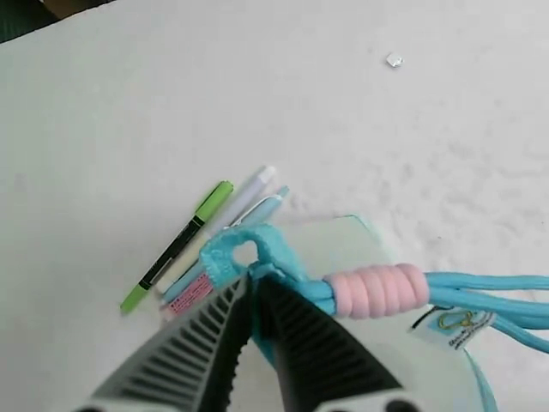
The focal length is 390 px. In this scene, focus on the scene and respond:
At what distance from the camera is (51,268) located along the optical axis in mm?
335

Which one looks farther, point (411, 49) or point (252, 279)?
point (411, 49)

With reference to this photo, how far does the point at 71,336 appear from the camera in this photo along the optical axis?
0.315m

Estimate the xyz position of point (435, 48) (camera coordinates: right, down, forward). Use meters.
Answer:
(0.132, -0.131, 0.320)

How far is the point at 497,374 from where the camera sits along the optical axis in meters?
0.284

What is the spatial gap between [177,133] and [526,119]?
0.933 feet

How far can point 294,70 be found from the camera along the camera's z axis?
0.334m

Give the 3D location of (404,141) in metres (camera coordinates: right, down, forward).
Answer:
(0.105, -0.053, 0.314)

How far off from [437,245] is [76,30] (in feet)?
1.242

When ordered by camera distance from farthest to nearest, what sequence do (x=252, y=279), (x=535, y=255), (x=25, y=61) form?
(x=25, y=61), (x=535, y=255), (x=252, y=279)

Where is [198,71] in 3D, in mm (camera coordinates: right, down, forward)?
(-68, -121, 346)

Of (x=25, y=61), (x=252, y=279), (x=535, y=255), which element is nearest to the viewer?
(x=252, y=279)

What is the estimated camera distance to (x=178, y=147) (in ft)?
1.110

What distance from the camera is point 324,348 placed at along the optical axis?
92 millimetres

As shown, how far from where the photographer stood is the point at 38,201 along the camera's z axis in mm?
350

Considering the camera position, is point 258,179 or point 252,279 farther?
point 258,179

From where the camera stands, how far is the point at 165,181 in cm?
33.5

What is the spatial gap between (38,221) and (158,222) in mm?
115

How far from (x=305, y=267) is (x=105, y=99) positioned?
9.31 inches

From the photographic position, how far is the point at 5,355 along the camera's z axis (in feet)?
1.070

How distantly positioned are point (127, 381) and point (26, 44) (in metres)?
0.414

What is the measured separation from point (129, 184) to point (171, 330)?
10.56 inches
